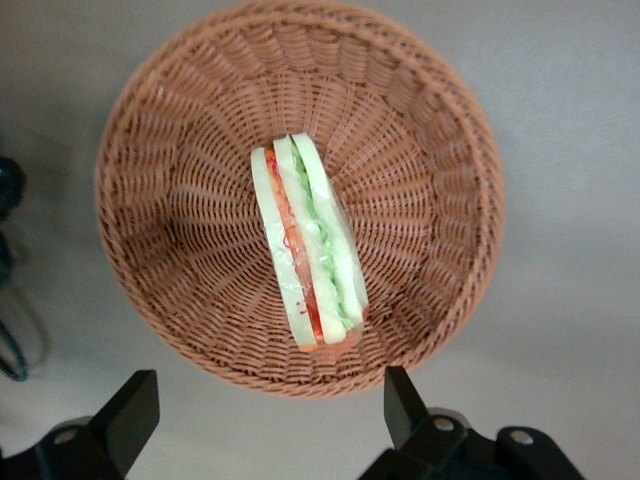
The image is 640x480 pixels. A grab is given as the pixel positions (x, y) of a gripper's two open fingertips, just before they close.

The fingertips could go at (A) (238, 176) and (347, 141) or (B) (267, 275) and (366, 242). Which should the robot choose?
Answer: B

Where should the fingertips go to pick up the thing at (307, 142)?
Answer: [[261, 262], [362, 223]]

